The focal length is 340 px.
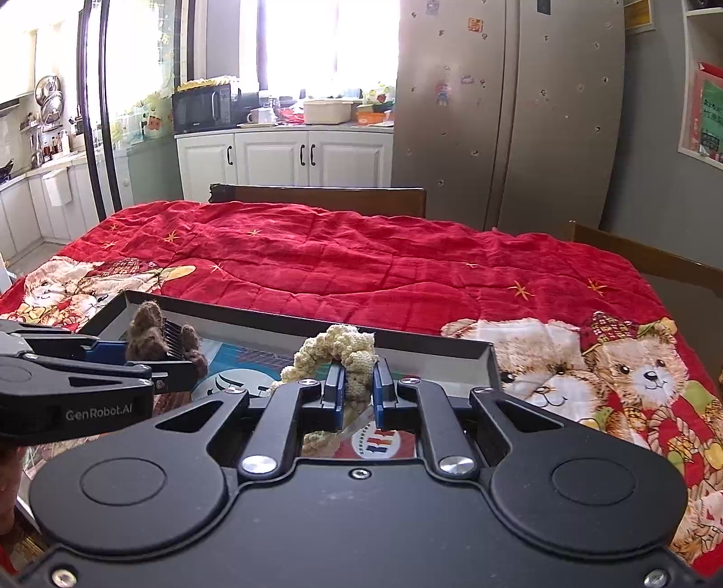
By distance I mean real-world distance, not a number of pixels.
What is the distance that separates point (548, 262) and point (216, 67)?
2.33 m

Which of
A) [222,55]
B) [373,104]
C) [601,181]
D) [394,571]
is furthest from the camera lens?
[222,55]

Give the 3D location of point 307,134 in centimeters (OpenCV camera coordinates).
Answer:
(-26.4, -75.8, 156.7)

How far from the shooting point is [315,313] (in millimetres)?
304

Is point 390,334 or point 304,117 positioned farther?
point 304,117

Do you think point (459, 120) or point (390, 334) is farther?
point (459, 120)

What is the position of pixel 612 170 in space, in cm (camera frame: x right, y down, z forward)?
(100.6, -45.6, 100.7)

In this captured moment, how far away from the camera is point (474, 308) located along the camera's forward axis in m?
0.31

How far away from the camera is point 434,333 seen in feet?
0.94

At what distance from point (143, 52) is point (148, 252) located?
6.482 feet

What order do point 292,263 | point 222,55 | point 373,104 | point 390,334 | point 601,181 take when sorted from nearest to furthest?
point 390,334 → point 292,263 → point 601,181 → point 373,104 → point 222,55

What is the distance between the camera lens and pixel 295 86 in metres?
1.86

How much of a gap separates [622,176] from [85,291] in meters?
1.63

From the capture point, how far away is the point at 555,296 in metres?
0.33

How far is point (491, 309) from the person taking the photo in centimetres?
31.1

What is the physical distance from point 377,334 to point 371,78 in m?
1.96

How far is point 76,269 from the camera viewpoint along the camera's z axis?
356 millimetres

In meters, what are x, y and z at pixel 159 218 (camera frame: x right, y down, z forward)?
(-0.344, -0.115, 0.497)

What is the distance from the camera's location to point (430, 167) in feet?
3.92

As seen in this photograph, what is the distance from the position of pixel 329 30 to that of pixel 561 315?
2.13 meters

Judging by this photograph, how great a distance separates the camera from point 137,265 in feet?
1.22

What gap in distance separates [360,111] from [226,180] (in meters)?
0.85

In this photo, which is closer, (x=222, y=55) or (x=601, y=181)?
(x=601, y=181)
